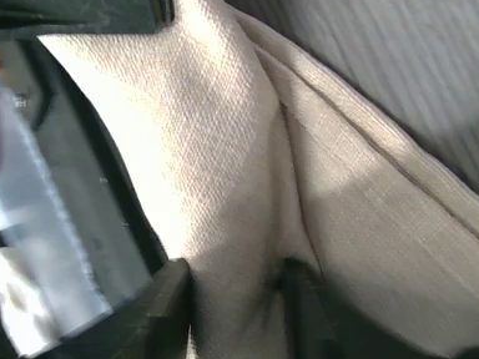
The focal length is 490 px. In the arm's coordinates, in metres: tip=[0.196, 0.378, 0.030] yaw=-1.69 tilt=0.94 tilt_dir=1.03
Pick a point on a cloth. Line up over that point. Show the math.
Cloth: at (262, 162)
Where the gripper would land: (282, 250)
Error right in the image ≈ 0.007 m, ignoring height (the point only appears left of the landing spot because of the viewpoint)
Error up in the image ≈ 0.037 m
Image right, in the arm's axes = (cos(yaw), sin(yaw)) = (cos(-1.69), sin(-1.69)) = (-0.119, -0.993)
Image up, in the arm's axes = (-sin(yaw), cos(yaw)) = (0.993, -0.119)
Move = error right · image right + error up · image up = 0.007 · (-0.119, -0.993) + 0.037 · (0.993, -0.119) = (0.036, -0.011) m
Goal = tip + move = (0.196, 0.378) + (0.036, -0.011) = (0.232, 0.367) m
Distance to move = √(0.036² + (-0.011)²) = 0.038 m
Lined up before the move (within 0.02 m)? 0.038 ≥ 0.02, so no
